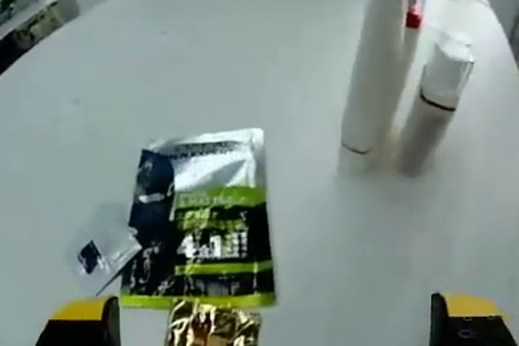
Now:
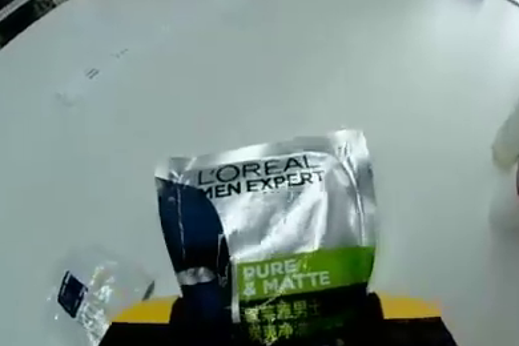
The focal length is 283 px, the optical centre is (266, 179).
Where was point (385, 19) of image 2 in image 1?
[294, 36]
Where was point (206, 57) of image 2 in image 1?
[156, 87]
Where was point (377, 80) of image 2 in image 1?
[269, 87]
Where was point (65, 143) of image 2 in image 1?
[65, 153]
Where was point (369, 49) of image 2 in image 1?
[271, 64]
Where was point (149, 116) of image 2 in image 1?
[119, 130]
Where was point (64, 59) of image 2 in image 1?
[56, 94]
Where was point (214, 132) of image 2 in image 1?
[158, 135]
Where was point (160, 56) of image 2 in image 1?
[126, 89]
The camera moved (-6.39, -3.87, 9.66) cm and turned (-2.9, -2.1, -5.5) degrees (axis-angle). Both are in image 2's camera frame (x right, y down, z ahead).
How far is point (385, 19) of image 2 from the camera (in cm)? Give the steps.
Same point in image 1: (294, 36)
Lens distortion: too large to triangulate
Depth by eye ≈ 27.5 cm
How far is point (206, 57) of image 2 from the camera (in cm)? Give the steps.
Same point in image 1: (156, 87)
Lens distortion: too large to triangulate
Depth by eye ≈ 23.3 cm
